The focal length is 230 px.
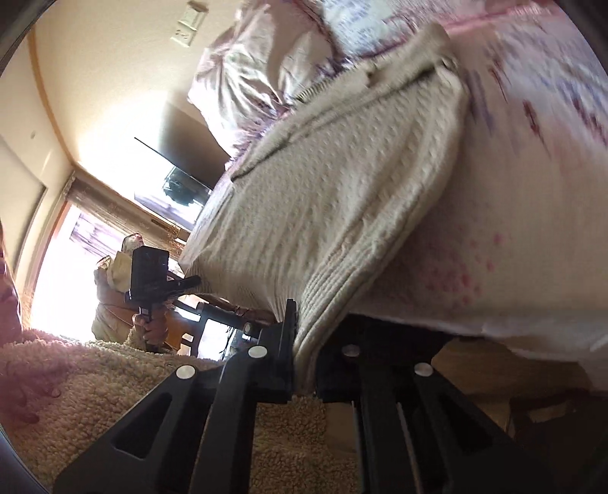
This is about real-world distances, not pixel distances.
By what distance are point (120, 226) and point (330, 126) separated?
3.296 meters

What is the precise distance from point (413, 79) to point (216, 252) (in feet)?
1.198

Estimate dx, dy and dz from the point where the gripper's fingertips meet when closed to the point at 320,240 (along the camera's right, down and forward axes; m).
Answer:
(0.012, -0.041, 0.053)

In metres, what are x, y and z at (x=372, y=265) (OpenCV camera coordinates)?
(0.028, 0.008, 0.093)

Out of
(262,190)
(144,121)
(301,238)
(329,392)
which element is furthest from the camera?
(144,121)

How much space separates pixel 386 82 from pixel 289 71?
0.929ft

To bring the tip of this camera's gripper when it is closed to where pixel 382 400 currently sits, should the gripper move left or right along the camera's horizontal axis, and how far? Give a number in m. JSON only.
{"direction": "right", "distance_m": 0.020}

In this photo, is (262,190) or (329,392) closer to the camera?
(329,392)

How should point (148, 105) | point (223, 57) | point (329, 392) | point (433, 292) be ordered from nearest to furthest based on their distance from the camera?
point (329, 392)
point (433, 292)
point (223, 57)
point (148, 105)

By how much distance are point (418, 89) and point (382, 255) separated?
20.2 cm

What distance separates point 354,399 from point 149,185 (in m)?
3.110

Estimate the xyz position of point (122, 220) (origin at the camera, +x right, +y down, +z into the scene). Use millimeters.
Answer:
(-2437, -347, 2445)

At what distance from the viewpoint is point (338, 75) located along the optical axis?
38.1cm

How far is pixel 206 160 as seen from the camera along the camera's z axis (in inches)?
43.39

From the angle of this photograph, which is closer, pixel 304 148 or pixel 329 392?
pixel 329 392

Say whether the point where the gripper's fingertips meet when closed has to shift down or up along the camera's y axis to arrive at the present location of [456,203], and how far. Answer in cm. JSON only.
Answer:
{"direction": "up", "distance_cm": 6.2}

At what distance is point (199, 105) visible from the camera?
2.060ft

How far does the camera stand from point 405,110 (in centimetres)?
17.8

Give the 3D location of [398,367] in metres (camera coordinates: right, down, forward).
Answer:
(0.032, 0.041, 0.067)

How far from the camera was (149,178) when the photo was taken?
2.239 meters

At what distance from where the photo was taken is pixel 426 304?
0.348 feet

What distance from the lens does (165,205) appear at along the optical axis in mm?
2711

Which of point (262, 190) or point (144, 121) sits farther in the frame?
point (144, 121)

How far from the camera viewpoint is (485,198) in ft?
0.328

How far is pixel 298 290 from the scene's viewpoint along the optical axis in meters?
0.176

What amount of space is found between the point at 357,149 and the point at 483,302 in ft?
0.581

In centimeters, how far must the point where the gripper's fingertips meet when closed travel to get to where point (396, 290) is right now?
5.3
